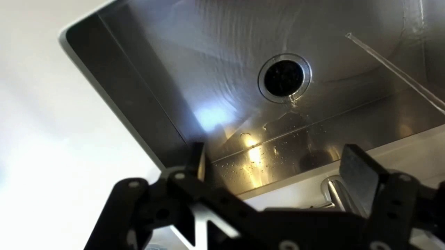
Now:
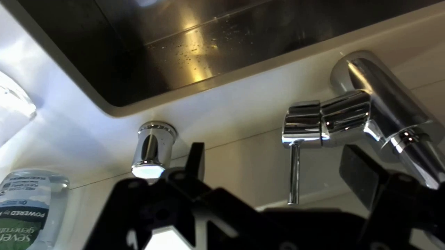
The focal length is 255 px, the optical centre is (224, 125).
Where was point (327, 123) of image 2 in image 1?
hidden
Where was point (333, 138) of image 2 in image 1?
hidden
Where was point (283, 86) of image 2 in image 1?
[294, 195]
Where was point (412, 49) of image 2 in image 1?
hidden
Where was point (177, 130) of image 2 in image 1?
hidden
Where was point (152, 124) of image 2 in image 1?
hidden
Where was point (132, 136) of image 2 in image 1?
hidden
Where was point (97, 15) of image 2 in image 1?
[188, 151]
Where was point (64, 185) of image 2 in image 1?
out of view
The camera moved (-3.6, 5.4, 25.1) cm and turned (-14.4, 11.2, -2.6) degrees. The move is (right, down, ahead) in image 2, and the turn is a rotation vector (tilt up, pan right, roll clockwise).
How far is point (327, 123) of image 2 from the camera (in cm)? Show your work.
Match in image 1: hidden, so can't triangulate
Depth by eye ≈ 23.9 cm
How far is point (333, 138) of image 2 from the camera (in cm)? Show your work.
Match in image 1: hidden, so can't triangulate
Depth by eye ≈ 23.9 cm
